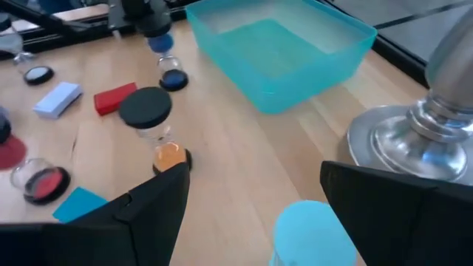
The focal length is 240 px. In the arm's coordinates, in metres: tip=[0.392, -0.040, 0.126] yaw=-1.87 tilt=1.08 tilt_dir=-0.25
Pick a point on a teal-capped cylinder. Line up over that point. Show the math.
Teal-capped cylinder: pixel (310, 230)
Spot straight below the gripper: (261, 256)
Offset right in the picture ~ 0.027 m
Offset up in the picture ~ -0.012 m (as if seen from straight overhead; perspective puts the point's pixel above the landing spot)
Picture right, in the arm's axes = (cos(yaw), sin(yaw)) = (cos(-1.87), sin(-1.87)) = (-0.295, -0.956)
Picture up, in the arm's axes = (-sin(yaw), cos(yaw)) = (0.956, -0.295)
Move = offset right * picture right + offset up * picture up = 0.027 * (-0.295, -0.956) + (-0.012) * (0.956, -0.295) = (-0.019, -0.022) m
Target = tip + move = (0.392, -0.040) + (-0.019, -0.022) = (0.373, -0.062) m
Distance to move = sqrt((-0.019)**2 + (-0.022)**2) = 0.029 m
Lined up to begin with (within 0.02 m)? 0.029 >= 0.02, so no
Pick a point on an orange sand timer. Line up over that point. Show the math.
Orange sand timer: pixel (160, 129)
Spot straight below the gripper: (261, 256)
Offset right in the picture ~ -0.085 m
Offset up in the picture ~ 0.087 m
Picture right, in the arm's axes = (cos(yaw), sin(yaw)) = (cos(-1.87), sin(-1.87)) = (-0.295, -0.956)
Picture up, in the arm's axes = (-sin(yaw), cos(yaw)) = (0.956, -0.295)
Move = offset right * picture right + offset up * picture up = -0.085 * (-0.295, -0.956) + 0.087 * (0.956, -0.295) = (0.108, 0.056) m
Target = tip + move = (0.392, -0.040) + (0.108, 0.056) = (0.500, 0.016) m
Distance to move = sqrt(0.108**2 + 0.056**2) = 0.122 m
Lined up to begin with (within 0.02 m)? 0.122 >= 0.02, so no
